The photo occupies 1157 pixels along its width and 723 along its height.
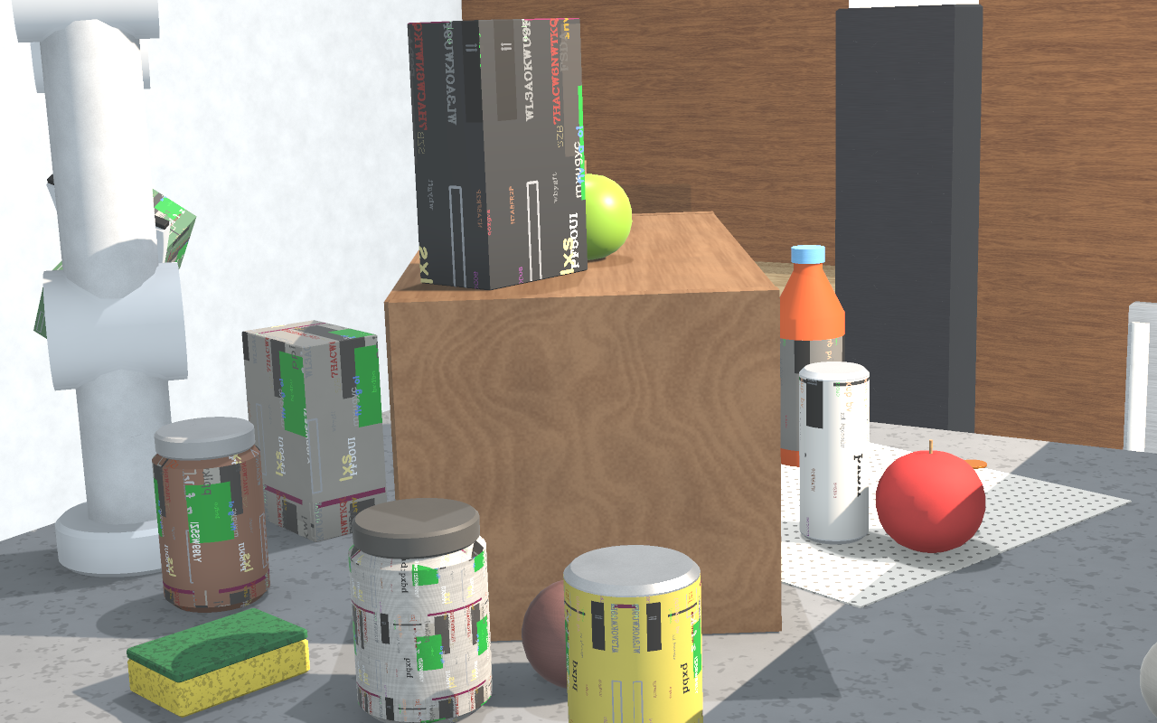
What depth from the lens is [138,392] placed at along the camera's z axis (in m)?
1.19

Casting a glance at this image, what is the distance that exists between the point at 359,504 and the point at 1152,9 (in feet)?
8.92

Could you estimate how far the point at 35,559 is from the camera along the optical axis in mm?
1237

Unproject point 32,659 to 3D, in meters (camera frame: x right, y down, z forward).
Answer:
(-0.359, 0.196, 1.035)

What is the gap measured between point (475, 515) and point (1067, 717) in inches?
14.10

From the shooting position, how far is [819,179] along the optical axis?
400.6 centimetres

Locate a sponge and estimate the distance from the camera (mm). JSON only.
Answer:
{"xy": [218, 661], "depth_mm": 948}

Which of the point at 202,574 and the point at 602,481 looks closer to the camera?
the point at 602,481

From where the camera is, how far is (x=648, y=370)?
1.00m

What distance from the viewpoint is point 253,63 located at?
406.8cm

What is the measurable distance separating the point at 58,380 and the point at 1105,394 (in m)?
2.94

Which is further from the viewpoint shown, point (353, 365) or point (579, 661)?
point (353, 365)

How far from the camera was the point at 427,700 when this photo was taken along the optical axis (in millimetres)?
904

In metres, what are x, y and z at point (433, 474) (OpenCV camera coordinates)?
(-0.093, 0.073, 1.013)

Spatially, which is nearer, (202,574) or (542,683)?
(542,683)

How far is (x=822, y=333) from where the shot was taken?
139.5 cm

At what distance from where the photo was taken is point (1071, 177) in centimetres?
359.7

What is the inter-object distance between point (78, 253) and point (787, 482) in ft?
2.04

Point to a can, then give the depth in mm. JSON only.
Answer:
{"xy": [833, 452], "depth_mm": 1188}
